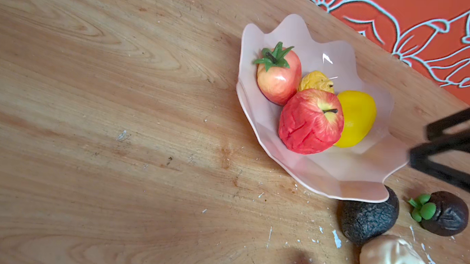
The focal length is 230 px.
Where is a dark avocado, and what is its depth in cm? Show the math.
Location: (367, 220)
Opposite edges: (340, 227), (398, 206)
Size in pixels = sqrt((398 - 340)**2 + (227 - 206)**2) = 62 px
True size ~ 7.0 cm
Depth = focal length * true size / size in pixels = 230 * 7.0 / 62 = 26.0 cm
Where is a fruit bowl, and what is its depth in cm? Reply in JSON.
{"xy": [344, 173], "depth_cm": 29.6}
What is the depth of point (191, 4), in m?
0.34
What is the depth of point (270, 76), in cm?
27.3
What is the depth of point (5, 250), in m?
0.16
